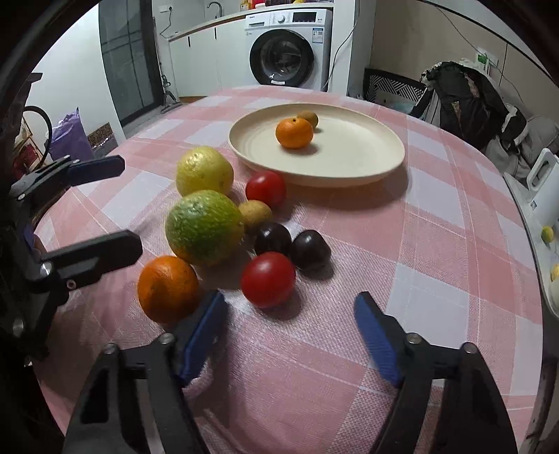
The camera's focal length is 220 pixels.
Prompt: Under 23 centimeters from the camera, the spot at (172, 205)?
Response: yep

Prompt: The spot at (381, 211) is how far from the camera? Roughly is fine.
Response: The spot at (381, 211) sits about 17 centimeters away.

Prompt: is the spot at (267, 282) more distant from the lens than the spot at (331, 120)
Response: nope

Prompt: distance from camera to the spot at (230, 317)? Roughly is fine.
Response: The spot at (230, 317) sits about 12 centimeters away.

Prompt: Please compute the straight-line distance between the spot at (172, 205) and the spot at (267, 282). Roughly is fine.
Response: roughly 13 centimeters

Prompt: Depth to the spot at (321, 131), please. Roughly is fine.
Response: Looks like 25 centimeters.

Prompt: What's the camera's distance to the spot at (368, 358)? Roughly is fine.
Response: It's roughly 10 centimeters from the lens.

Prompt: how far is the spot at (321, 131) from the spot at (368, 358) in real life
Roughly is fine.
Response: Best guess: 26 centimeters.

